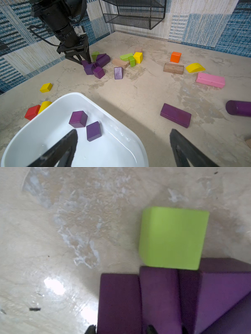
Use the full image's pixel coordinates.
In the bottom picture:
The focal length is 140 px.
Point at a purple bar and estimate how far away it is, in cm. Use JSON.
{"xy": [119, 303], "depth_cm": 9.4}
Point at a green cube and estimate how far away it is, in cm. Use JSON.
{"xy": [172, 238], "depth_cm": 7.3}
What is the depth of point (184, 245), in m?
0.074
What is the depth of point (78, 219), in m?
0.100
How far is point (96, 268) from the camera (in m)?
0.107
